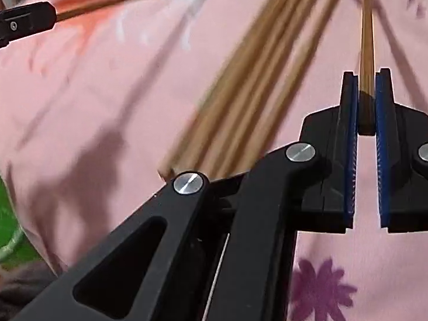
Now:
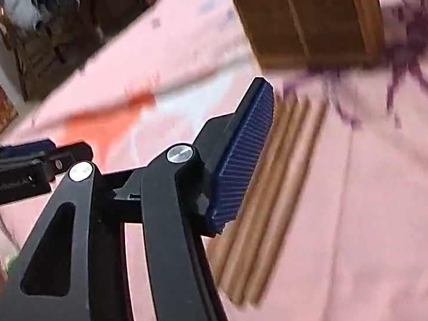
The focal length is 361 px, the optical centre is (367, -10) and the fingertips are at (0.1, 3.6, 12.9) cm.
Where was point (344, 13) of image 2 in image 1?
out of view
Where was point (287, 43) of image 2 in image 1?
out of view
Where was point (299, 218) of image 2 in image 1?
[298, 103]
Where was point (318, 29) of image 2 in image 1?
out of view
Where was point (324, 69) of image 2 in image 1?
out of view
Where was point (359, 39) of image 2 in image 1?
out of view
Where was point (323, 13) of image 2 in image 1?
out of view
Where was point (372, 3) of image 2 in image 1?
out of view
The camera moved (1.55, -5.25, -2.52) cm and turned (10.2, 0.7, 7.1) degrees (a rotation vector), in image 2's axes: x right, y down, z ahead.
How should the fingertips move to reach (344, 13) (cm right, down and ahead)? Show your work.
In image 1: out of view, so can't triangulate
Depth: about 35.0 cm
Right of the camera = (x - centre x) * depth / focal length = (344 - 367) * 35.0 / 361 = -2.2 cm
Down from the camera = (y - centre y) * depth / focal length = (13 - (-10)) * 35.0 / 361 = 2.2 cm
From the fingertips = (right, down, depth) - fingertips = (-2.2, 2.2, 35.0) - (0.1, 3.6, 12.9) = (-2.3, -1.4, 22.1) cm
Would closing now pinch that exact spot? no
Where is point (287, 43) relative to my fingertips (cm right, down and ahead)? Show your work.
In image 1: out of view, so can't triangulate
Depth: about 38.0 cm
Right of the camera: about -8.6 cm
Down from the camera: about 5.7 cm
From the fingertips = (right, down, depth) - fingertips = (-8.6, 5.7, 38.0) - (0.1, 3.6, 12.9) = (-8.7, 2.1, 25.1) cm
Would closing now pinch that exact spot? no
